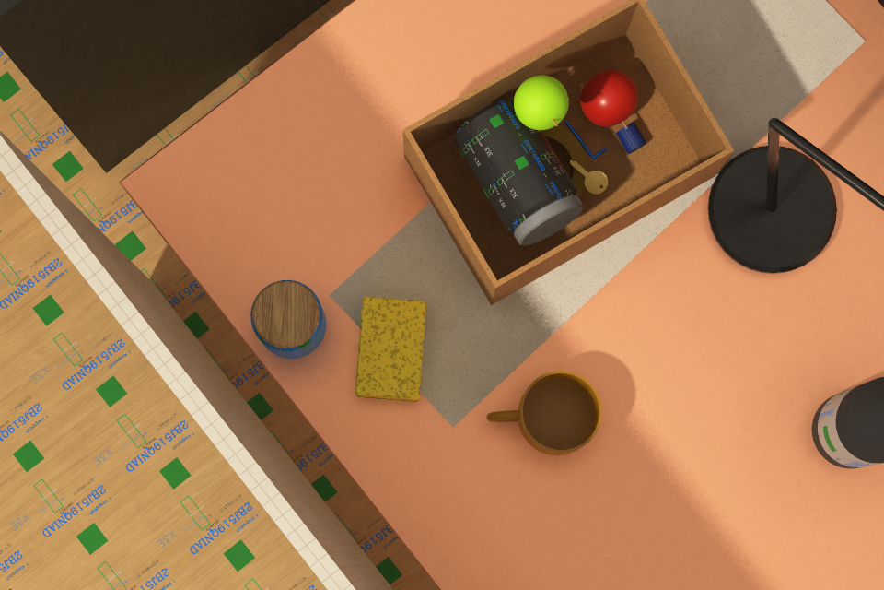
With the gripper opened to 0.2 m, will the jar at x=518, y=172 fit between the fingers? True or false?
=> true
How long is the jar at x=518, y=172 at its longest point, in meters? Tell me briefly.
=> Measured along its longest side, the jar at x=518, y=172 is about 0.16 m.
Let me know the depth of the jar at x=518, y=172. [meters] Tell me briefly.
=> The jar at x=518, y=172 sits 2.51 m from the camera.
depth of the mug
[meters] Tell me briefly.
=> Measured from the camera, the mug is 2.63 m away.
